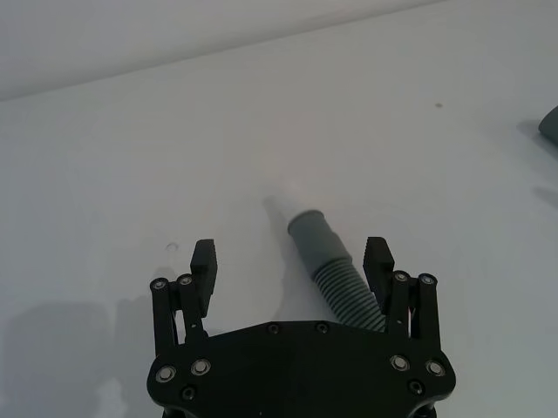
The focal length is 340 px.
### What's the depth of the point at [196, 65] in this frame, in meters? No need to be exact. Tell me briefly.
The range from the camera to the point at [196, 65] is 0.33 m.

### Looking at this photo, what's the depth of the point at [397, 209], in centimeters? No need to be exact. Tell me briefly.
The estimated depth of the point at [397, 209] from the camera is 25 cm.

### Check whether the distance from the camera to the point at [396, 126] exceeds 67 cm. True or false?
False.

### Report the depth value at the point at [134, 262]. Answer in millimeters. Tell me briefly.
The point at [134, 262] is at a depth of 216 mm.

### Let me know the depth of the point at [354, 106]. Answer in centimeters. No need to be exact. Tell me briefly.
The distance from the camera to the point at [354, 106] is 31 cm.

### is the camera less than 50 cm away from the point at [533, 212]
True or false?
True.

